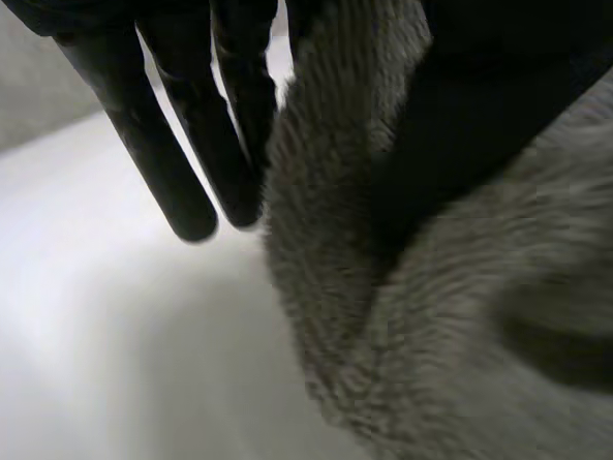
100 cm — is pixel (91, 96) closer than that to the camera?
yes
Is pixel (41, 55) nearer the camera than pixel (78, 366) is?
no
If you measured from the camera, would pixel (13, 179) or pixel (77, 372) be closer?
pixel (77, 372)
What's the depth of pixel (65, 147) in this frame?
43.6 cm
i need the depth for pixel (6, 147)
47.5 cm
